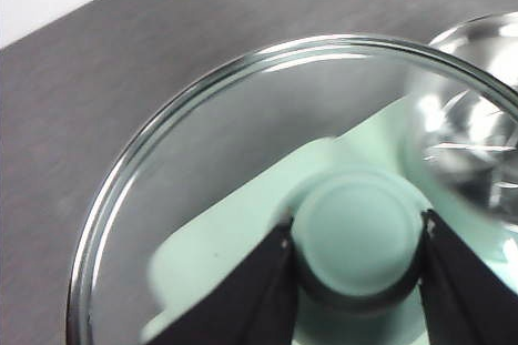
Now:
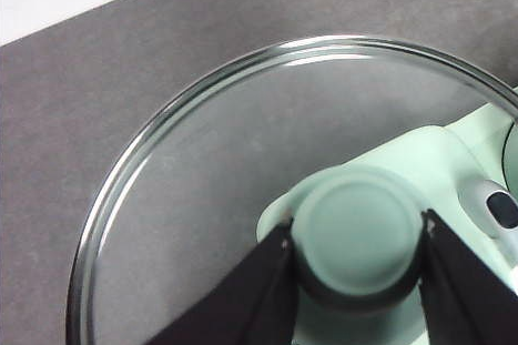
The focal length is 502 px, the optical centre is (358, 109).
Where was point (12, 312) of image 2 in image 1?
out of view
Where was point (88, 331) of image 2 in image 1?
moved
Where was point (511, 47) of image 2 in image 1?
hidden
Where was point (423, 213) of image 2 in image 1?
on the gripper
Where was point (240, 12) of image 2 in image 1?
[131, 47]
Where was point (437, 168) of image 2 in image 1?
hidden
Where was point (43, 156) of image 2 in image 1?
out of view
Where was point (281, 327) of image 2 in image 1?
on the gripper
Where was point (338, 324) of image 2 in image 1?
on the gripper
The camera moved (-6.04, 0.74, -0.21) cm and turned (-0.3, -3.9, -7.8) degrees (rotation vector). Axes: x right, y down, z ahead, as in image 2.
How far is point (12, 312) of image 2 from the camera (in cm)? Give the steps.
Same point in image 1: out of view, so can't triangulate
Depth by eye: about 39.8 cm
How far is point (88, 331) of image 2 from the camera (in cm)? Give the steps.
Same point in image 1: it moved, so can't triangulate
Depth by eye: about 13.7 cm
